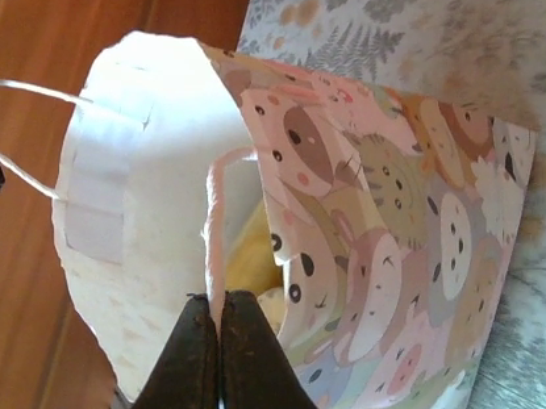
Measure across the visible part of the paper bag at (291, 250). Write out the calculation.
True span ≈ 27.5 cm
Edges: (60, 195), (497, 299)
Apparent span = √((497 - 60)² + (299 - 195)²) = 449 px
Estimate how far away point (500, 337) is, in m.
0.341
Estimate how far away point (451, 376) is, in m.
0.279
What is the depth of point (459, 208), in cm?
25.8
